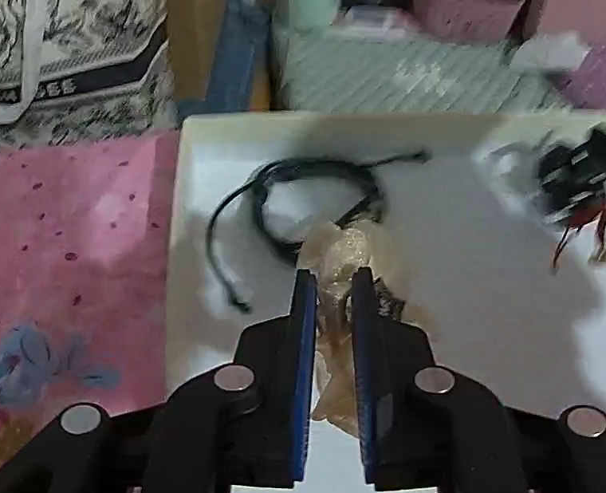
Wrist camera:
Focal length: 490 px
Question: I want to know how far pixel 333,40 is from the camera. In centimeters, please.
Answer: 78.0 centimetres

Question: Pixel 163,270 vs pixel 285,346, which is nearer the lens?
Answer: pixel 285,346

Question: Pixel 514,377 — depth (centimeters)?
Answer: 20.8 centimetres

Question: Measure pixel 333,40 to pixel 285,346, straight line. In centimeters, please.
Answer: 78.2 centimetres

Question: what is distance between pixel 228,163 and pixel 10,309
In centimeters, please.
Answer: 13.4 centimetres

